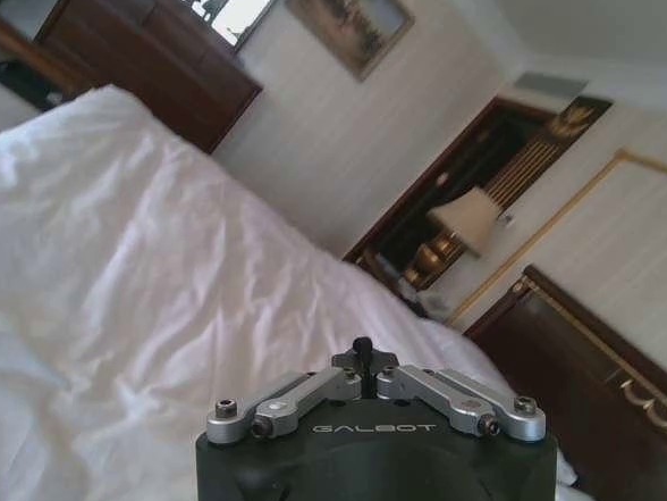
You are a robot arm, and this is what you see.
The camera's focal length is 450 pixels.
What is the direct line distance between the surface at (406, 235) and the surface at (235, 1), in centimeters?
225.5 centimeters
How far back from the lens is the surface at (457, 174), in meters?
3.865 meters
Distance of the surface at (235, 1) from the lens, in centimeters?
307.8 centimeters
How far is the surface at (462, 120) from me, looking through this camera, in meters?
3.825 meters
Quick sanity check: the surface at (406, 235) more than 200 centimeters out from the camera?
yes
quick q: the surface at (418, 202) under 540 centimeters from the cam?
yes
